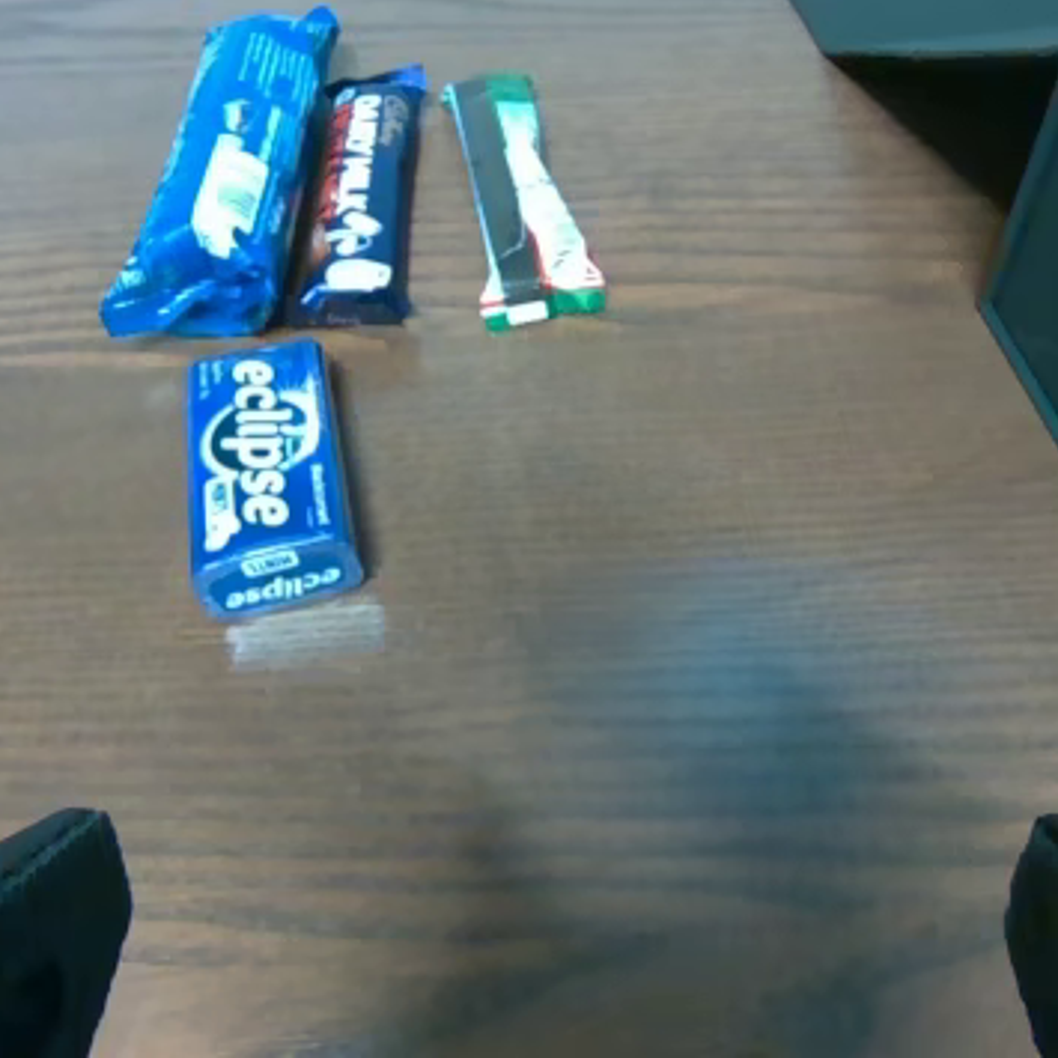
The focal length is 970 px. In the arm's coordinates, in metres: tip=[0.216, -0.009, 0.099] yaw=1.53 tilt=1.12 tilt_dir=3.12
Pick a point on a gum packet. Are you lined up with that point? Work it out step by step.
Gum packet: at (540, 272)
Going straight down, the gripper lands: below the picture
Offset right in the picture: about -0.009 m
Offset up in the picture: about 0.219 m
Picture right, in the arm's axes = (cos(yaw), sin(yaw)) = (cos(1.53), sin(1.53)) = (0.041, 0.999)
Picture up, in the arm's axes = (-sin(yaw), cos(yaw)) = (-0.999, 0.041)
Move = offset right * picture right + offset up * picture up = -0.009 * (0.041, 0.999) + 0.219 * (-0.999, 0.041) = (-0.219, 0.000) m
Target = tip + move = (0.216, -0.009) + (-0.219, 0.000) = (-0.003, -0.009) m
Length of the move = sqrt((-0.219)^2 + 0.000^2) = 0.219 m
Lined up (within 0.02 m)? 0.219 >= 0.02, so no
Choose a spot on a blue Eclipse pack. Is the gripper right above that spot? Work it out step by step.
Blue Eclipse pack: at (275, 549)
Going straight down, the gripper lands: below the picture
Offset right in the picture: about -0.071 m
Offset up in the picture: about 0.107 m
Picture right, in the arm's axes = (cos(yaw), sin(yaw)) = (cos(1.53), sin(1.53)) = (0.041, 0.999)
Picture up, in the arm's axes = (-sin(yaw), cos(yaw)) = (-0.999, 0.041)
Move = offset right * picture right + offset up * picture up = -0.071 * (0.041, 0.999) + 0.107 * (-0.999, 0.041) = (-0.110, -0.067) m
Target = tip + move = (0.216, -0.009) + (-0.110, -0.067) = (0.106, -0.076) m
Length of the move = sqrt((-0.110)^2 + (-0.067)^2) = 0.129 m
Lined up (within 0.02 m)? 0.129 >= 0.02, so no
